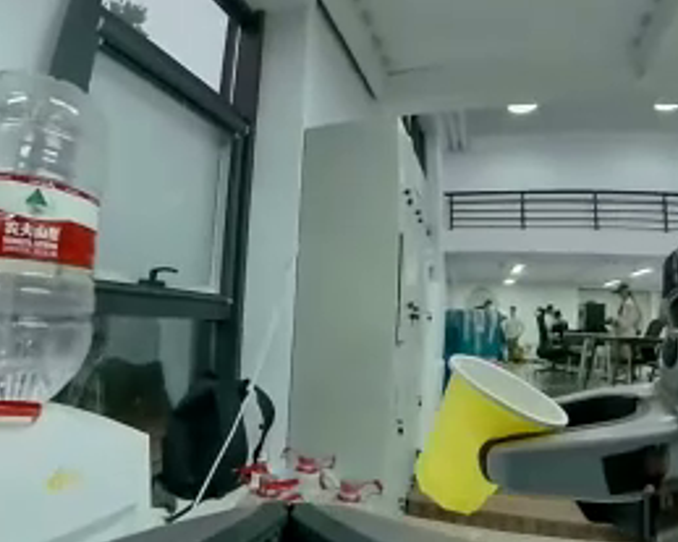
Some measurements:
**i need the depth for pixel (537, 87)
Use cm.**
250.6 cm

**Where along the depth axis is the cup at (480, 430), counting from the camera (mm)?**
193 mm

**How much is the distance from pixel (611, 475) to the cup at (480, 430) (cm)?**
6.7 cm

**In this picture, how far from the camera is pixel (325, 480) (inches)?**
42.2 in

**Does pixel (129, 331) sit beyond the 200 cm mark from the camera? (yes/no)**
No

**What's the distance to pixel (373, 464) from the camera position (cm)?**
132.5 cm

